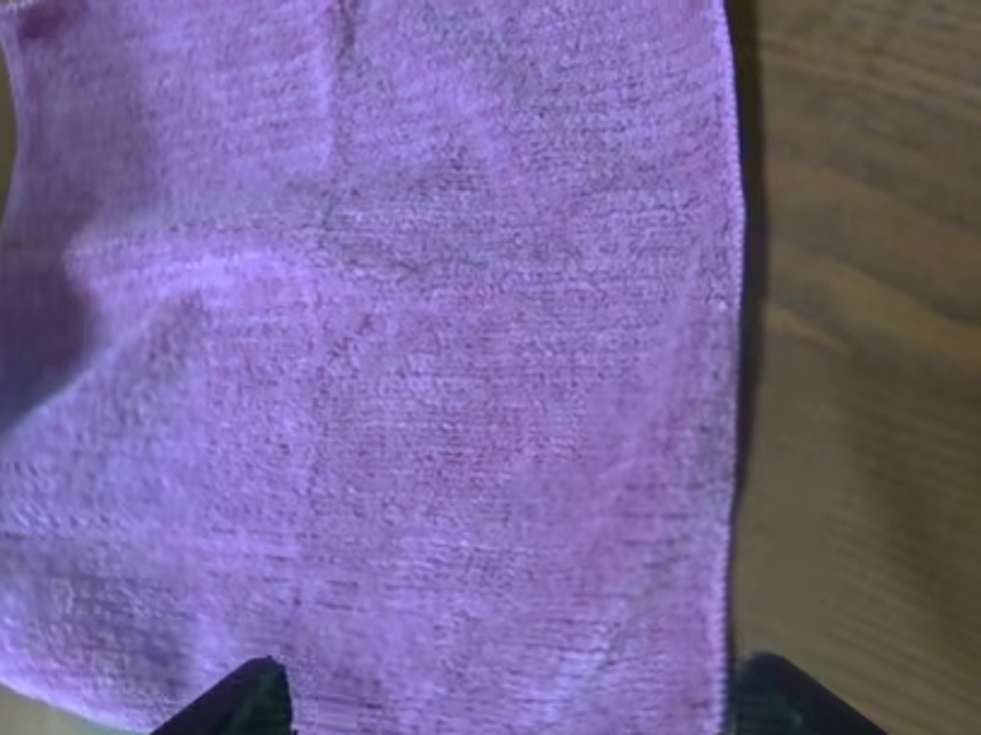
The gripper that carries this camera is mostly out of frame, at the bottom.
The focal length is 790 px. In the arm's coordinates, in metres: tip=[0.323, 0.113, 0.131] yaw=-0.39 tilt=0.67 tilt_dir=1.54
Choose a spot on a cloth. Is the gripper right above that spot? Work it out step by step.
Cloth: at (343, 449)
Spot straight below the gripper: (633, 640)
Error right in the picture ~ -0.093 m
Error up in the picture ~ 0.059 m
Picture right, in the arm's axes = (cos(yaw), sin(yaw)) = (cos(-0.39), sin(-0.39)) = (0.925, -0.380)
Picture up, in the arm's axes = (-sin(yaw), cos(yaw)) = (0.380, 0.925)
Move = error right * picture right + error up * picture up = -0.093 * (0.925, -0.380) + 0.059 * (0.380, 0.925) = (-0.064, 0.090) m
Goal = tip + move = (0.323, 0.113) + (-0.064, 0.090) = (0.259, 0.203) m
Distance to move = sqrt((-0.064)**2 + 0.090**2) = 0.110 m
Lined up (within 0.02 m)? 0.110 >= 0.02, so no
